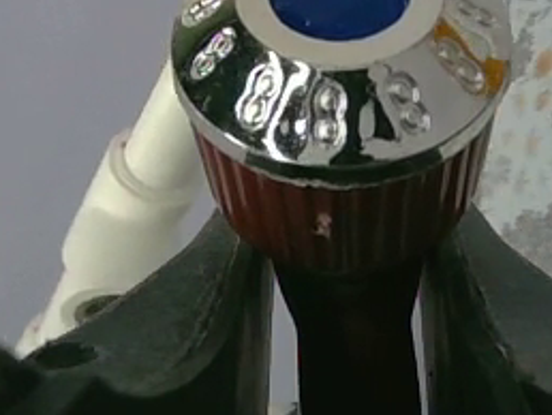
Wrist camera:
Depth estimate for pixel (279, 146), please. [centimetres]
9 centimetres, roughly.

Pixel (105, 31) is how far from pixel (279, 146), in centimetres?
Just about 72 centimetres.

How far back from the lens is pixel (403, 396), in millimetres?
129 millimetres or so.

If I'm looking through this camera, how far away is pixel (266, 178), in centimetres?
That's 9 centimetres.

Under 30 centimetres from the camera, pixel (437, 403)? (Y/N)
Y

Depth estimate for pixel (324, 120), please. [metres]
Looks like 0.09 metres.

